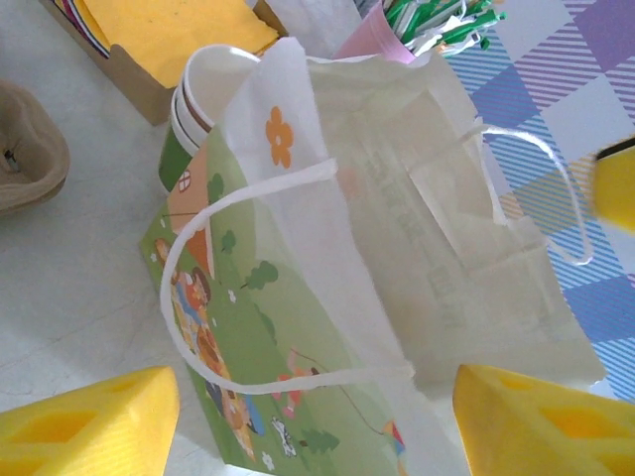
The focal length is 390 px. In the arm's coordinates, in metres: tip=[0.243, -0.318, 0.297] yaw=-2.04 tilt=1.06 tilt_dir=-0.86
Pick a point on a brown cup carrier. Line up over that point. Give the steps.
Brown cup carrier: pixel (36, 161)
Going straight down, the gripper lands at: (112, 423)
Gap right in the picture ≈ -0.099 m
Gap up in the picture ≈ 0.178 m
Picture right, in the arm's axes = (cos(yaw), sin(yaw)) = (cos(-2.04), sin(-2.04)) = (-0.452, -0.892)
Picture up, in the arm's axes = (-sin(yaw), cos(yaw)) = (0.892, -0.452)
Move = gap right × picture right + gap up × picture up = -0.099 × (-0.452, -0.892) + 0.178 × (0.892, -0.452) = (0.204, 0.008) m
Goal = tip + move = (0.243, -0.318) + (0.204, 0.008) = (0.447, -0.310) m
Distance to move = √(0.204² + 0.008²) = 0.204 m
Lined up already (within 0.02 m)? 0.204 ≥ 0.02, so no
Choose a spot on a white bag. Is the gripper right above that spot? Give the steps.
White bag: pixel (431, 178)
Going straight down, the gripper lands at: (112, 423)
Gap right in the picture ≈ 0.121 m
Gap up in the picture ≈ 0.137 m
Picture right, in the arm's axes = (cos(yaw), sin(yaw)) = (cos(-2.04), sin(-2.04)) = (-0.452, -0.892)
Picture up, in the arm's axes = (-sin(yaw), cos(yaw)) = (0.892, -0.452)
Move = gap right × picture right + gap up × picture up = 0.121 × (-0.452, -0.892) + 0.137 × (0.892, -0.452) = (0.068, -0.170) m
Goal = tip + move = (0.243, -0.318) + (0.068, -0.170) = (0.311, -0.488) m
Distance to move = √(0.068² + (-0.170)²) = 0.183 m
Lined up (within 0.02 m)? 0.183 ≥ 0.02, so no
